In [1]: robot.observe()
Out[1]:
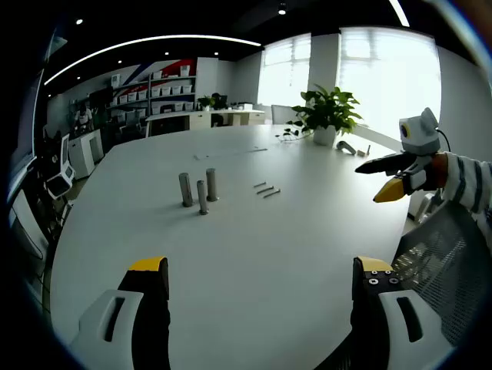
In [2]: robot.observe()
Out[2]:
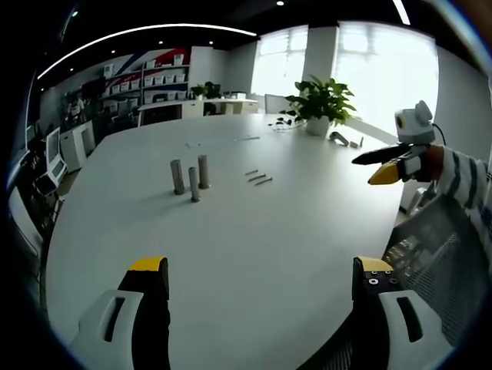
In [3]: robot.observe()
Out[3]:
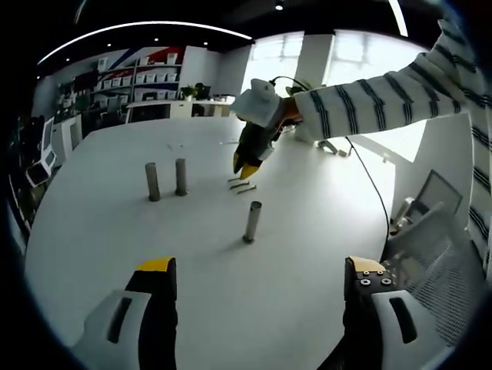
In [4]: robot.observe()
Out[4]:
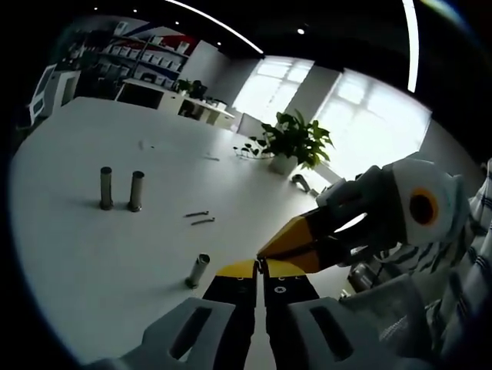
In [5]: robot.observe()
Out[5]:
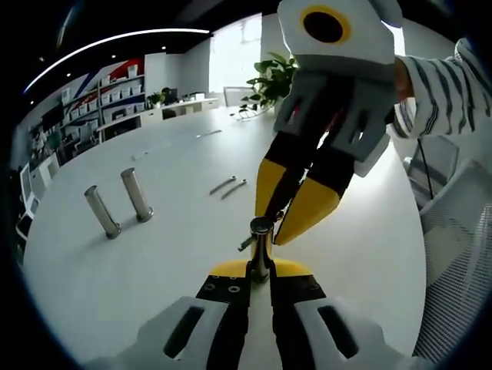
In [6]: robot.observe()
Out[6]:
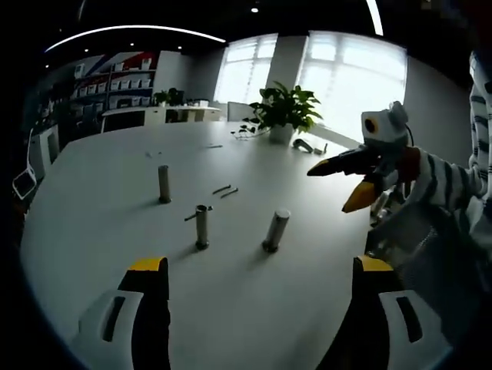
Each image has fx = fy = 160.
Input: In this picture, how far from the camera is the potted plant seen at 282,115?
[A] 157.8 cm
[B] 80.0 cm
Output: [B]
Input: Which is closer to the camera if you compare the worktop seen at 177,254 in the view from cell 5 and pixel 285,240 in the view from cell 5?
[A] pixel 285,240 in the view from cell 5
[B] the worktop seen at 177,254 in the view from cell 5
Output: [A]
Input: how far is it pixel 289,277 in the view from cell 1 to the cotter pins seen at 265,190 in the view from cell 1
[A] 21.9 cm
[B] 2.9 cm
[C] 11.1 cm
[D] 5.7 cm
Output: [A]
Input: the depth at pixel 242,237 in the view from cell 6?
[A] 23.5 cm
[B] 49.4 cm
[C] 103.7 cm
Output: [A]
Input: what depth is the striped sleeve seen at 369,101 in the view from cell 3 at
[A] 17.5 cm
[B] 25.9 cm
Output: [A]
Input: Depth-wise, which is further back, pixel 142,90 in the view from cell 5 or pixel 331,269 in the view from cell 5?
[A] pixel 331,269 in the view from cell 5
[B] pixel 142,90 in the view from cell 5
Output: [B]
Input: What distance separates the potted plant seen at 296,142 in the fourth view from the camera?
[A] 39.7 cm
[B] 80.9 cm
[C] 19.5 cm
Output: [B]
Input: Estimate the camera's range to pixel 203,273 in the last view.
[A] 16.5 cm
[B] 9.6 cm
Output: [A]
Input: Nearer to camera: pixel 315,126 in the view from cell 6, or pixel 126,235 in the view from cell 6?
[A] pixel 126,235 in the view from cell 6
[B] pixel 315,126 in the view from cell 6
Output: [A]
